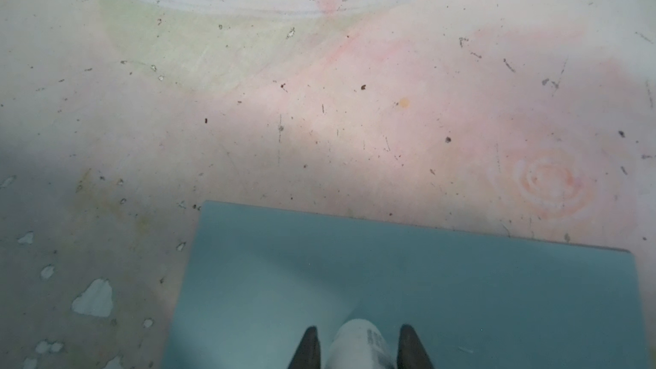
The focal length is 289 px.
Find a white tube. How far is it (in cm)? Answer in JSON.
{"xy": [358, 365], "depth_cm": 7.6}
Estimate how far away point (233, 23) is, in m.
0.19
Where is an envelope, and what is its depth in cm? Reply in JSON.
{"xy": [493, 308], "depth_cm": 13.8}
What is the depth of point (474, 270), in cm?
14.3
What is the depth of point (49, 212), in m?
0.16
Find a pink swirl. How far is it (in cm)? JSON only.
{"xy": [545, 178], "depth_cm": 15.5}
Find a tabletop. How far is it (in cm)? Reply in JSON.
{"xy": [338, 108], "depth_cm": 17.0}
